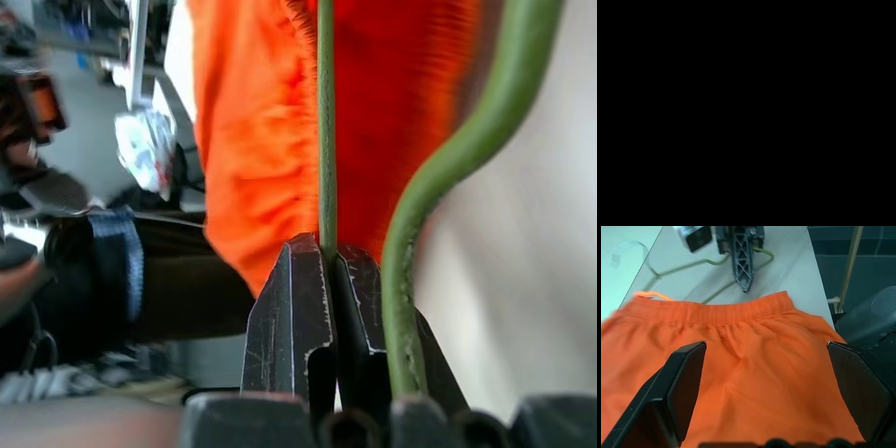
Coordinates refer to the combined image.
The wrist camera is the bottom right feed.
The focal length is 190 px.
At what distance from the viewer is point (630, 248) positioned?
0.50m

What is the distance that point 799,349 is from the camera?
0.21m

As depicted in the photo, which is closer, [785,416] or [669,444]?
[669,444]

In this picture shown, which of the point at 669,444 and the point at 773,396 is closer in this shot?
the point at 669,444

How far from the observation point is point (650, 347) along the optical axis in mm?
254

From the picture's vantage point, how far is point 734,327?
25.2cm

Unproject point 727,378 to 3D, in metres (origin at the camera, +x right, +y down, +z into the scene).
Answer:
(-0.024, 0.049, 0.216)

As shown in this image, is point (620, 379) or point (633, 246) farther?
point (633, 246)

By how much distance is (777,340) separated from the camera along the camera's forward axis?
0.746 ft

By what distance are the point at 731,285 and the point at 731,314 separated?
0.08m

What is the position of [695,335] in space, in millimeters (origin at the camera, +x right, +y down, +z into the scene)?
(-72, -2, 251)

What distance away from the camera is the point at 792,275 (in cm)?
29.8

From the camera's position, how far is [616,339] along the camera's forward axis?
277 mm

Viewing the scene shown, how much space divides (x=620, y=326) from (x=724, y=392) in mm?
210

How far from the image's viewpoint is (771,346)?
0.739ft

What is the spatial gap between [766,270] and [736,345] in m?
0.15

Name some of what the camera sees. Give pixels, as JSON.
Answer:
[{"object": "wire hanger", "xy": [688, 266]}]
